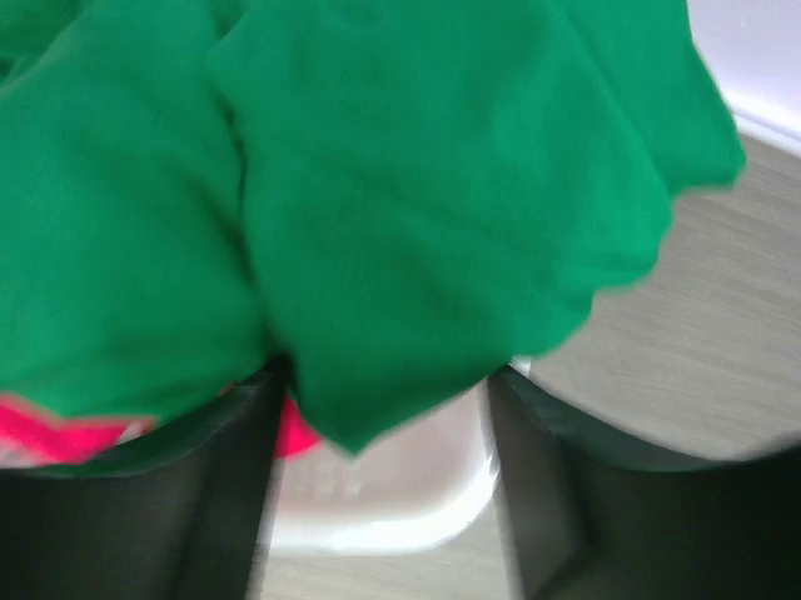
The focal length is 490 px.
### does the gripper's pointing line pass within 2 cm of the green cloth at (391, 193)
no

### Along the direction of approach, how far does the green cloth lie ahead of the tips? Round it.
roughly 3 cm

